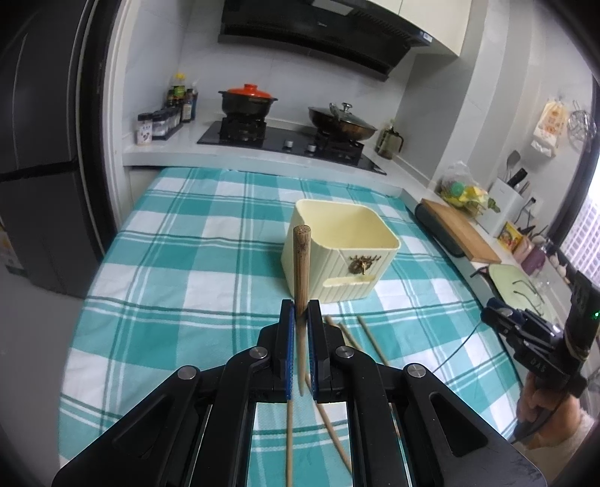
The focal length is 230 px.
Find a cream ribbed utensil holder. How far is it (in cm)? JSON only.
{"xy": [339, 259], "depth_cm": 30.8}
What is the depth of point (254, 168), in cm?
67.7
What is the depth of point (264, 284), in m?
0.379
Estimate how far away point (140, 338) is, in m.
0.242
